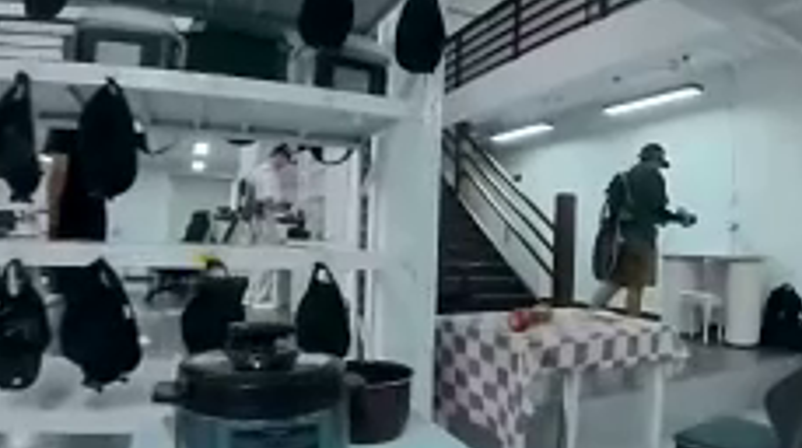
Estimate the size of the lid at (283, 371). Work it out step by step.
Physical span: about 22.1 cm
Edge pixels: (180, 371), (341, 371)
Span in pixels = 341 - 180 = 161 px
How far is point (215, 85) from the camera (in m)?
1.185
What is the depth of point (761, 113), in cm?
421.5
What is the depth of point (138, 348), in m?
1.092
